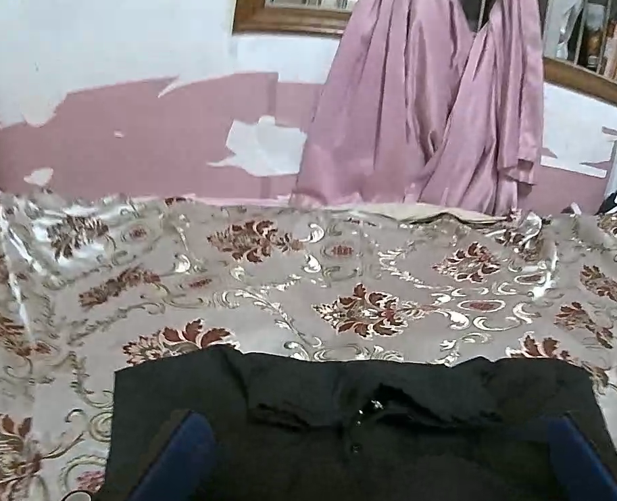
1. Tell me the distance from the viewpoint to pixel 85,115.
Looks like 1063 millimetres.
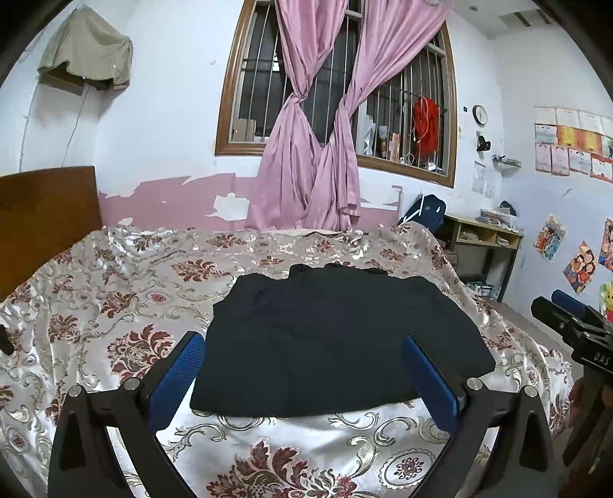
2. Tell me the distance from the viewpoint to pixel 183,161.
Looks like 1189 millimetres.
